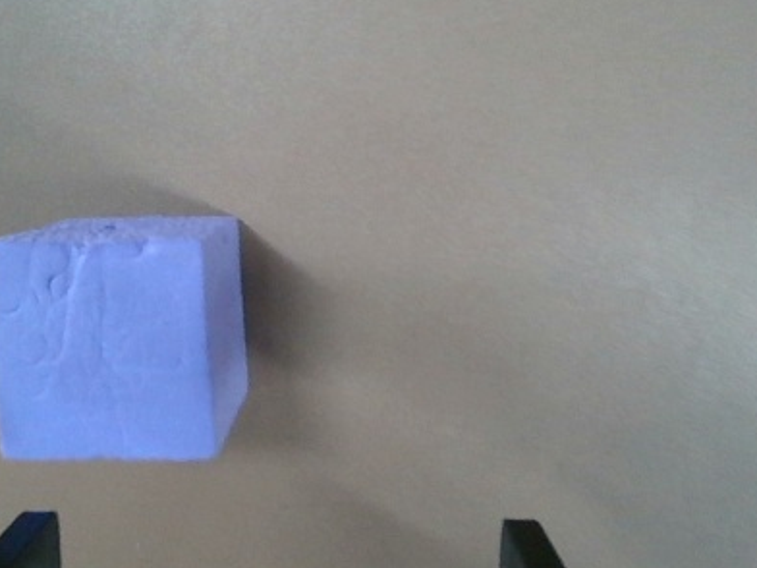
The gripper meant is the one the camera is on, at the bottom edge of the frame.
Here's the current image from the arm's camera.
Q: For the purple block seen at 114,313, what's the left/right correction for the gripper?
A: 4.6 centimeters to the left.
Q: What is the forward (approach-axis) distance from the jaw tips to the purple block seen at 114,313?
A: 3.6 centimeters.
